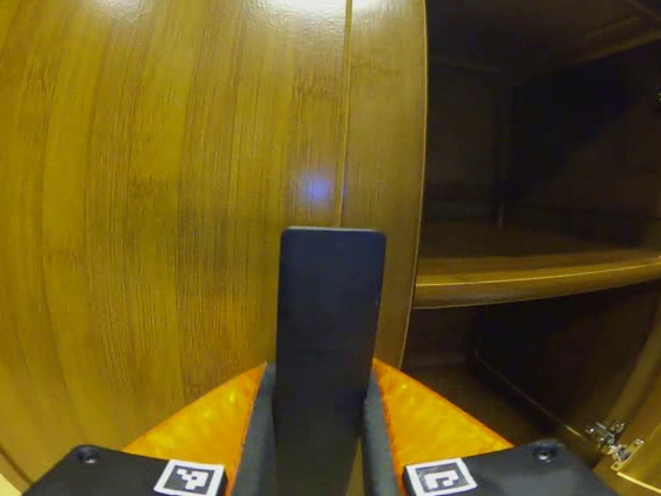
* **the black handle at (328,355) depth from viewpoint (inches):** 4.8
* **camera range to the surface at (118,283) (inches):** 5.7
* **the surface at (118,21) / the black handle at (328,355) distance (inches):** 6.8
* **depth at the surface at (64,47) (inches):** 4.4
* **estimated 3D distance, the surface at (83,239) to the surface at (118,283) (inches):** 1.0
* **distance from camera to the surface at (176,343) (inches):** 6.1
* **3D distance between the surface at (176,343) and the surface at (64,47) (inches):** 6.3
